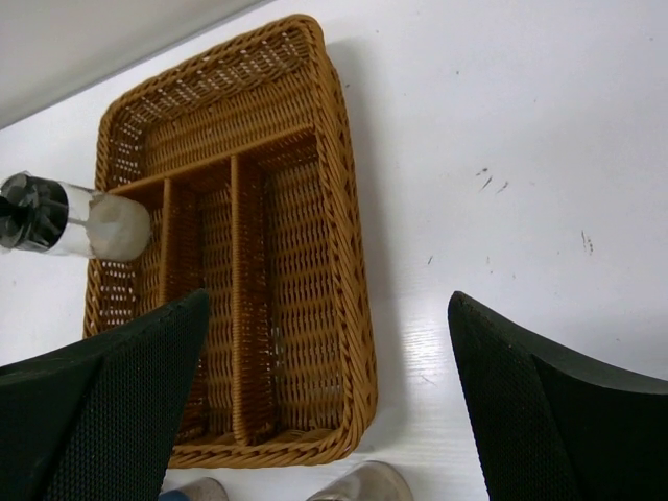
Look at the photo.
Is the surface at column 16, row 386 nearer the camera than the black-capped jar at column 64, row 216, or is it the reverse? surface at column 16, row 386
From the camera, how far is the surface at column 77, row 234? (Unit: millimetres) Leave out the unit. 357
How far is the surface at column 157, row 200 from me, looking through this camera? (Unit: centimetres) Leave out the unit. 45.5
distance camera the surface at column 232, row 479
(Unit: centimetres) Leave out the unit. 37.4
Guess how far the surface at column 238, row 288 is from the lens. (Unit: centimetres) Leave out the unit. 34.5
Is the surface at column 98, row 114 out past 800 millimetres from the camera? no
